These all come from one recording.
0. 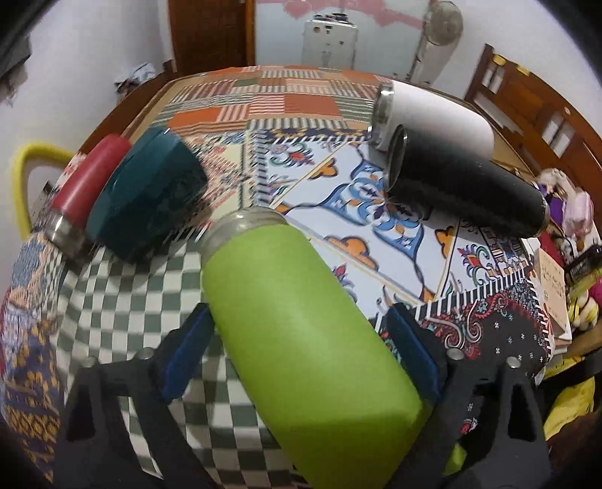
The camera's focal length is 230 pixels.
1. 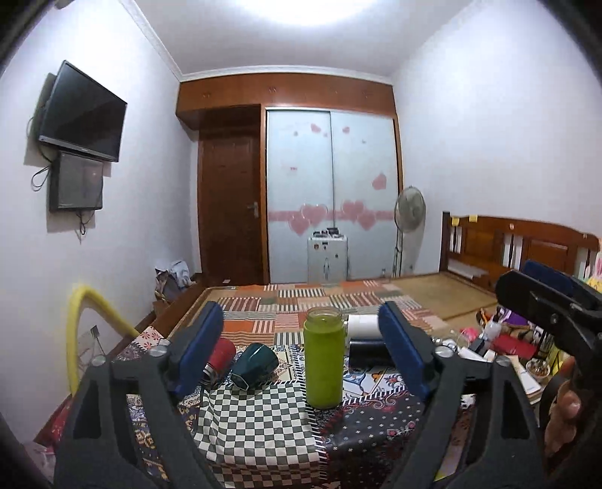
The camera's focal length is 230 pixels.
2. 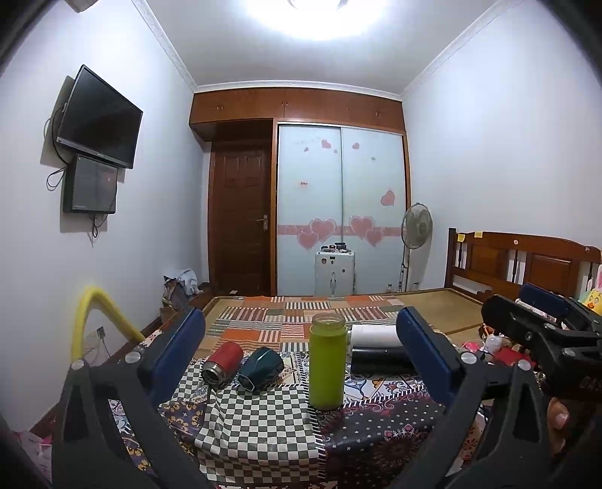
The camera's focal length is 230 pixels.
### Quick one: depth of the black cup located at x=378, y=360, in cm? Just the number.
43.2

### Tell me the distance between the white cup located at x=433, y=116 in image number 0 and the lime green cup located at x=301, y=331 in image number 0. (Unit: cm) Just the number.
21.7

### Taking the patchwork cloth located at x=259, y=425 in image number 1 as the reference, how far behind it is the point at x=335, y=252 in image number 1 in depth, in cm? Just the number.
178.9

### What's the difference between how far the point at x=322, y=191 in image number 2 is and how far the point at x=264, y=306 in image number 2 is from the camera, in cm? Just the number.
100.1

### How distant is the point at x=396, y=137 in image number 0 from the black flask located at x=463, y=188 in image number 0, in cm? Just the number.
7.3

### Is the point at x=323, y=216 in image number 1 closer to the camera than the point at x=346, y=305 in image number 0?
No

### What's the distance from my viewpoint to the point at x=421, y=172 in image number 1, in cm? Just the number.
204.1

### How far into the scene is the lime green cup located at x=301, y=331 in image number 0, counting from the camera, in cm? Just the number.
8.2

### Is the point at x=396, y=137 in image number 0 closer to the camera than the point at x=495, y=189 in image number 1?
Yes

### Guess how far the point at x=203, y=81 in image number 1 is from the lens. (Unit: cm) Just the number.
202.7

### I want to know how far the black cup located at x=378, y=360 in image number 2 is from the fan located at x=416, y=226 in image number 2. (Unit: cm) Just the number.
180.9

